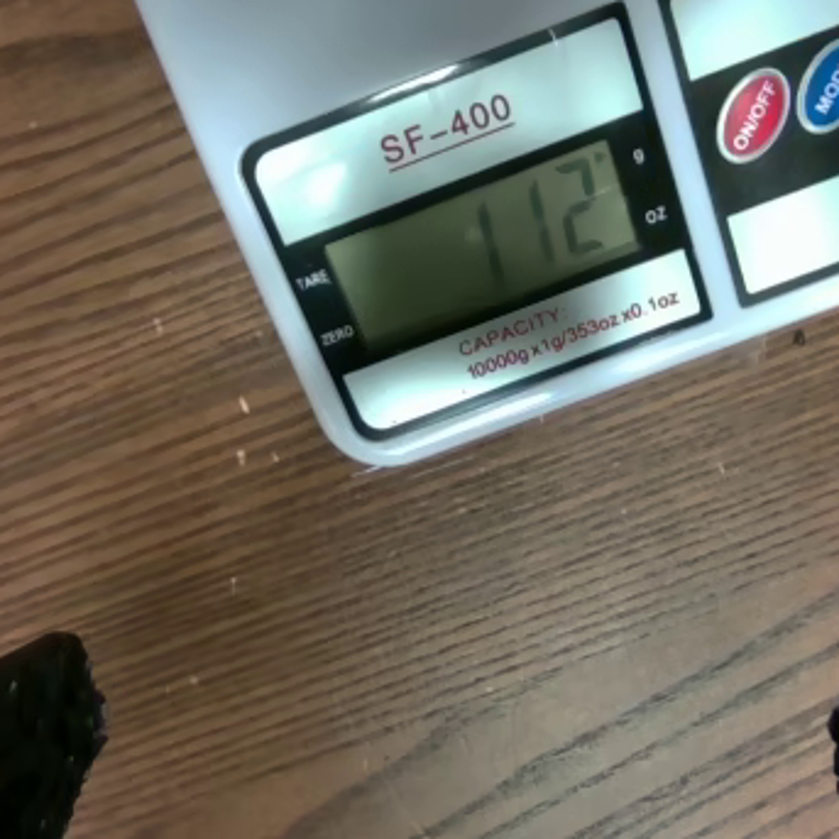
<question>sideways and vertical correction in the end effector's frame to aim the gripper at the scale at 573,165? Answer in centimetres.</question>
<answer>right: 1.5 / up: 4.9</answer>
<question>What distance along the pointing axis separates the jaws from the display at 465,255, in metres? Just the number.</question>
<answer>0.065</answer>
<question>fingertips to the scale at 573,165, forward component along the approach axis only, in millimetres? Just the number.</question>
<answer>68</answer>
